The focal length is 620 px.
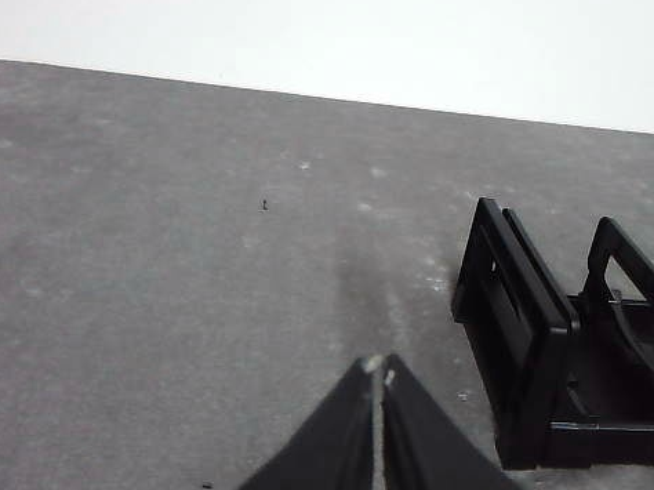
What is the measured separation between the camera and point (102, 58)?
2.286 ft

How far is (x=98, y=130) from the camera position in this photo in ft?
1.848

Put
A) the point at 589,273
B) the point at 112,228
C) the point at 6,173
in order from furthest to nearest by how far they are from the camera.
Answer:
the point at 6,173 > the point at 112,228 > the point at 589,273

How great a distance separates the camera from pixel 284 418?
29.1 centimetres

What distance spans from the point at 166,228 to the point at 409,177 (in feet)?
0.723

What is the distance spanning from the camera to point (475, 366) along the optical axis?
33.6cm

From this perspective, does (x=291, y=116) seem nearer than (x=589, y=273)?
No

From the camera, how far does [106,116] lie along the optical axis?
0.592 meters

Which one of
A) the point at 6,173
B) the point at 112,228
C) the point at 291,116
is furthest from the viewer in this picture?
the point at 291,116

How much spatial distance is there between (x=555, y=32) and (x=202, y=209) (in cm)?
44.7

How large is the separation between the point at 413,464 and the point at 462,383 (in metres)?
0.250

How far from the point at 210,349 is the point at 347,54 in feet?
1.479

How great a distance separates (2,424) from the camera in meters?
0.277

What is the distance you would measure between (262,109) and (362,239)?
272 mm

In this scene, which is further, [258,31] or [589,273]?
[258,31]

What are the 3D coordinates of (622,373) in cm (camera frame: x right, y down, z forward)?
(15.9, 6.9, 32.9)

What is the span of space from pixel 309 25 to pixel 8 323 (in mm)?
457

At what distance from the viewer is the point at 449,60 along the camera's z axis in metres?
0.683

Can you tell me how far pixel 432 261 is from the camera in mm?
426

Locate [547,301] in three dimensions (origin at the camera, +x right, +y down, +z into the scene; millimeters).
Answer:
(91, 23, 253)

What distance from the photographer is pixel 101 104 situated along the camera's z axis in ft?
2.033

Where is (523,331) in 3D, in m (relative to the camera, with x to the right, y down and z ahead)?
(0.088, 0.039, 0.276)

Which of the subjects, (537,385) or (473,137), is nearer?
(537,385)
